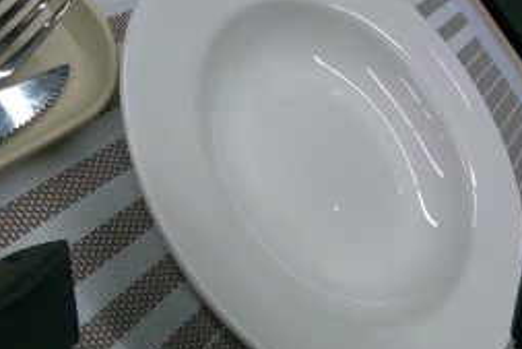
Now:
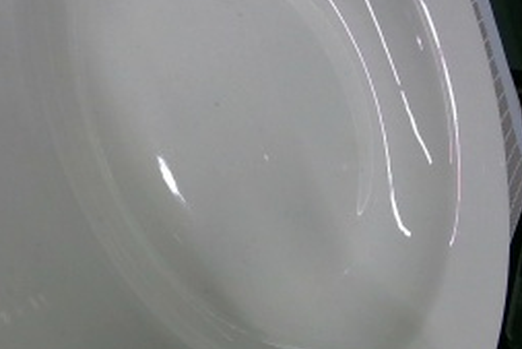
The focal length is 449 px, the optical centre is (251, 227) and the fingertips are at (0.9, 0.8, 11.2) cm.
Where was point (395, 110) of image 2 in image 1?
[414, 148]
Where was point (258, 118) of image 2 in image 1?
[318, 170]
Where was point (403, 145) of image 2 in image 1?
[422, 168]
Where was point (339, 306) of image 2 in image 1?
[389, 276]
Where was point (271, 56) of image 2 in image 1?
[323, 134]
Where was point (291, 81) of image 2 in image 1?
[338, 145]
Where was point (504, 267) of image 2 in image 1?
[520, 251]
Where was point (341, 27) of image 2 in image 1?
[373, 110]
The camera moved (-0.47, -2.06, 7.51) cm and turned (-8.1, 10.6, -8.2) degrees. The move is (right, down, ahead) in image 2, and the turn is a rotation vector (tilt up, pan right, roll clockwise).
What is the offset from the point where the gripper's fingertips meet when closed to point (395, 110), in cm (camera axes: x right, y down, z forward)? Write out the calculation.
In image 1: (414, 148)
Lens distortion: small
With the camera's turn undone = (414, 148) rotated by (8.1, -10.6, 8.2) degrees = (342, 104)
Shift in x = 342 - 395 = -53 px
Pixels from centre = 342 - 251 = 91 px
Depth = (focal length · move right - pixels from centre · move ahead) / shift = (449 · (-0.47) - 91 · 7.51) / (-53) = (-211.03 - 683.41) / (-53) = -894.44 / (-53) = 16.9 cm
Right of the camera = (x - centre x) · depth / focal length = (395 - 251) · 16.9 / 449 = 5.4 cm
Down from the camera = (y - centre y) · depth / focal length = (110 - 227) · 16.9 / 449 = -4.4 cm
Offset = (right, down, depth) - fingertips = (5.4, -4.4, 16.9) - (0.9, 0.8, 11.2) = (4.5, -5.2, 5.7) cm
Between the fingers? no
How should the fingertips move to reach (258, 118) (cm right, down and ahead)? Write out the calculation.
In image 1: (318, 170)
Lens distortion: small, but the parallax is too slight for a reliable depth
Estimated depth ≈ 13.2 cm
Right of the camera = (x - centre x) · depth / focal length = (258 - 251) · 13.2 / 449 = 0.2 cm
Down from the camera = (y - centre y) · depth / focal length = (118 - 227) · 13.2 / 449 = -3.2 cm
Offset = (right, down, depth) - fingertips = (0.2, -3.2, 13.2) - (0.9, 0.8, 11.2) = (-0.7, -4.0, 2.0) cm
Between the fingers? no
